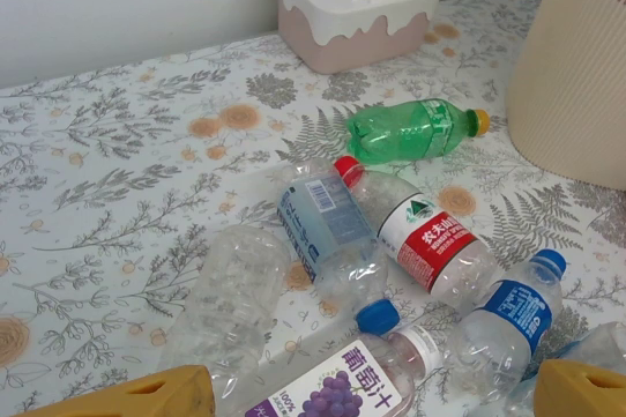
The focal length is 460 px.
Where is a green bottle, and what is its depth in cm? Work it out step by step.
Location: (414, 129)
Endpoints: (414, 102), (421, 157)
Size in the image = sqrt((421 - 414)^2 + (157 - 102)^2) = 55 px
True size ≈ 5.7 cm
Distance = focal length * true size / size in the image = 460 * 5.7 / 55 = 47.7 cm
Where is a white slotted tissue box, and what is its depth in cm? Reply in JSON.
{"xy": [358, 7], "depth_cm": 51.2}
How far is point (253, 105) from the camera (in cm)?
51.0
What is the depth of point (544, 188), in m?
0.52
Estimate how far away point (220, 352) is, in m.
0.33
